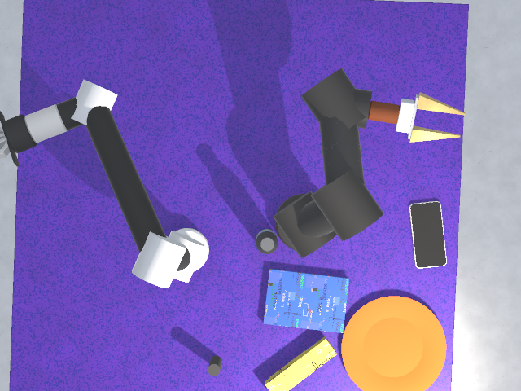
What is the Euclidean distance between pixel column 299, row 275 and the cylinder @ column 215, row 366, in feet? 1 foot
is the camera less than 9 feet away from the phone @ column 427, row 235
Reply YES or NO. YES
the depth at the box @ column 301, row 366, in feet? 6 feet
